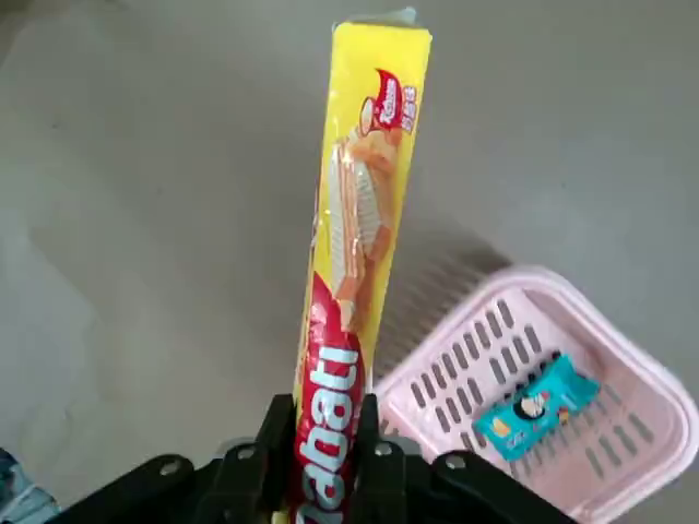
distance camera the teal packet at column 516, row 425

46.2 cm

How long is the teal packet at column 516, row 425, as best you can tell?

12.2 cm

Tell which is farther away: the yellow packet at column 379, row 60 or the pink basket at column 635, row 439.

The pink basket

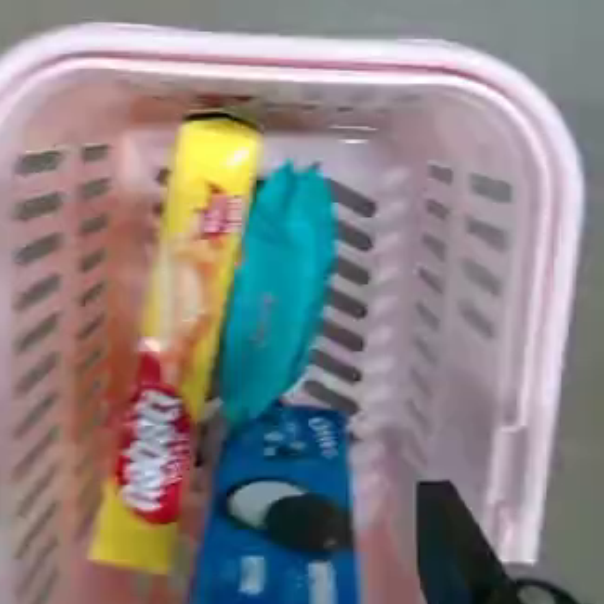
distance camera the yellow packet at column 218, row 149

27.7 cm

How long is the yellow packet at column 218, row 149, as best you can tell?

19.9 cm

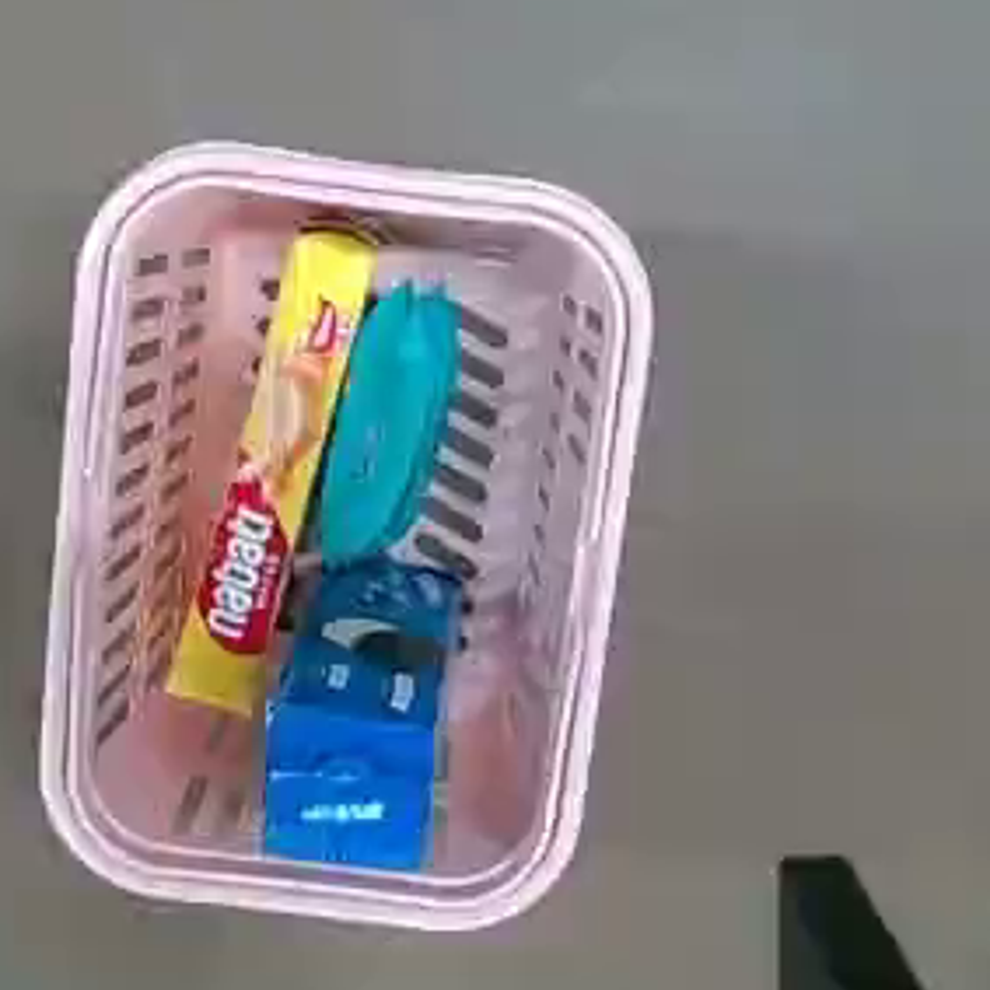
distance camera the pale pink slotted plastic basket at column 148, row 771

54.9 cm

